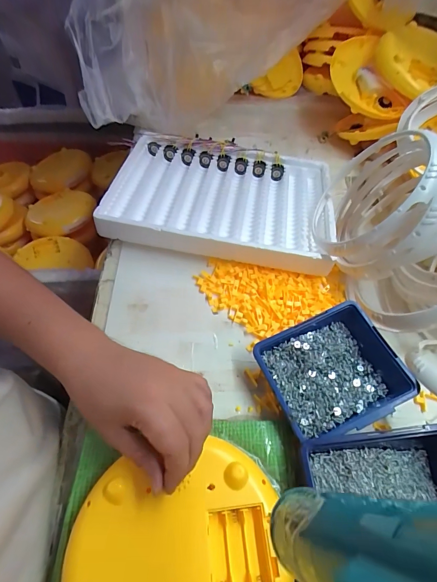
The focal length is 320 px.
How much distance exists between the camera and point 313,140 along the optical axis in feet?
2.222

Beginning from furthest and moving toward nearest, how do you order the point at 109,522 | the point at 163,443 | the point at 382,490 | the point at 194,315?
the point at 194,315 → the point at 382,490 → the point at 109,522 → the point at 163,443

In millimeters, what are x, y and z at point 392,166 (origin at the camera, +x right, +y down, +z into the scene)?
(254, -182, 466)

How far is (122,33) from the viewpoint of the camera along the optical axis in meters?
0.478

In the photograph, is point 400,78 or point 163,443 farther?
point 400,78

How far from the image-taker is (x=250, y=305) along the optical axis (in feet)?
1.411

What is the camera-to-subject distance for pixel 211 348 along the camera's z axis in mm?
408

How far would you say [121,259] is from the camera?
46.3 centimetres

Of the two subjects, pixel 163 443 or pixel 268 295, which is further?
pixel 268 295

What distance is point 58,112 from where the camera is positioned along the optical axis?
1.010 m

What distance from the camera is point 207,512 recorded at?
0.269 meters

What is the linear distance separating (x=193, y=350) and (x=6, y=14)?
3.848 feet

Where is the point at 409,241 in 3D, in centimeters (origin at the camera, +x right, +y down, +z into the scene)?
(21.2, -5.5, 35.3)

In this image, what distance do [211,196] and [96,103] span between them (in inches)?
9.24

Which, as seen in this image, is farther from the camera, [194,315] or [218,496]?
[194,315]

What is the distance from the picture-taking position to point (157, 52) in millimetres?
558

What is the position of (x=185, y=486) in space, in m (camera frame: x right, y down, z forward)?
(-0.029, 0.170, 0.277)

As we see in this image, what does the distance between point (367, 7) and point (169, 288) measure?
731 millimetres

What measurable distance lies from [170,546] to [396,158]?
52.5 cm

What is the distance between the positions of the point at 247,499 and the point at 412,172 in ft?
1.588

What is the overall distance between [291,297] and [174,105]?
48.2cm

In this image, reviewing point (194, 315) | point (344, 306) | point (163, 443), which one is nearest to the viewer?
point (163, 443)

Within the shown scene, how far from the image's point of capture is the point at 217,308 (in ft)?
1.425
